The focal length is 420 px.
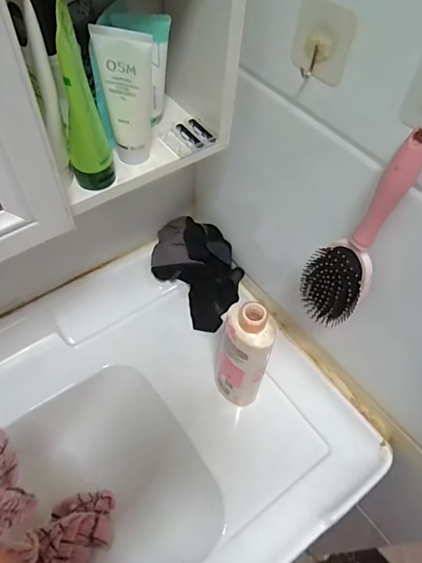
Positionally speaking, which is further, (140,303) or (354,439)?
(140,303)

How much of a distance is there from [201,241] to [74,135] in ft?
1.085

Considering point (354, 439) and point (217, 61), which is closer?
point (217, 61)

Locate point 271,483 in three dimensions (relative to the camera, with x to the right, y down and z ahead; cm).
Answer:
(7.9, 26.4, 55.0)

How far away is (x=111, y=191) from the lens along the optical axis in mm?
409

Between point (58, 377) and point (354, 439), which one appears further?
point (58, 377)

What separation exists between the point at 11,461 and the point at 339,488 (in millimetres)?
387

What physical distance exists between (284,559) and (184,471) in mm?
170

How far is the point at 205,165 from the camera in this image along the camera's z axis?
654mm

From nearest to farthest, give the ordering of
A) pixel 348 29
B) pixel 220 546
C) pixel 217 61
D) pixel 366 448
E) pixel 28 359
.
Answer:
pixel 348 29
pixel 217 61
pixel 220 546
pixel 366 448
pixel 28 359

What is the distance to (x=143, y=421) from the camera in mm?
619

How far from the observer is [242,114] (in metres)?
0.618

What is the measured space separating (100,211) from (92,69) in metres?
0.274

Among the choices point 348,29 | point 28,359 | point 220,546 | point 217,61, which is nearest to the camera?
point 348,29

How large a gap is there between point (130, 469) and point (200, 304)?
26.9 centimetres

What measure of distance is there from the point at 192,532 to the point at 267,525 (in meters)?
0.096

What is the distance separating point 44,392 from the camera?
0.639 metres

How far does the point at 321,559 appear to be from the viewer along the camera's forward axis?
117.4 cm

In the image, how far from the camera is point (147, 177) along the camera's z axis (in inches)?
16.92

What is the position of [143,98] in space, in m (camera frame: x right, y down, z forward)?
(-0.059, -0.161, 0.376)

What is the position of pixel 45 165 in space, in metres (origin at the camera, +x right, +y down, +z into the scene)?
(-0.128, -0.089, 0.327)

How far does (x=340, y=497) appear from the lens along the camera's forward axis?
52.2 centimetres

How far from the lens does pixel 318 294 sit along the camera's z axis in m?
0.456
